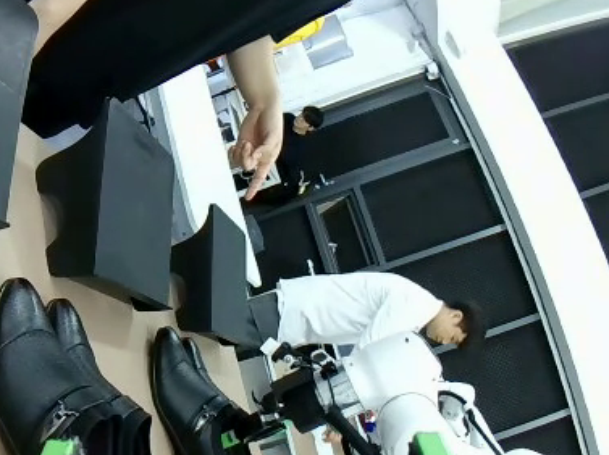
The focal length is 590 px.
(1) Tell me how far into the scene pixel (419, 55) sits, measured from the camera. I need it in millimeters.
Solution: 4397 mm, roughly.
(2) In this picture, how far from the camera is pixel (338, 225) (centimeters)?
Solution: 456.8 cm, roughly.
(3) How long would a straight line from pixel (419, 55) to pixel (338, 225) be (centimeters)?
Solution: Somewhere around 147.8 cm.
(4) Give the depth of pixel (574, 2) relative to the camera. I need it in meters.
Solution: I'd say 3.991 m.
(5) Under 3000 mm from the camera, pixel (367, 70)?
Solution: No.
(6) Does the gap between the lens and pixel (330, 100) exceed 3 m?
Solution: Yes.
